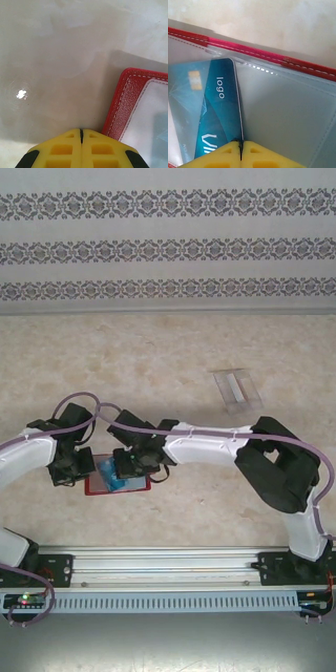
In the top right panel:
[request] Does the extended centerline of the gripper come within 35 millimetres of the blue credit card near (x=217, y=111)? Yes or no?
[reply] Yes
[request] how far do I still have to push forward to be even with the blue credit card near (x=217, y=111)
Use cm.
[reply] ~1.6 centimetres
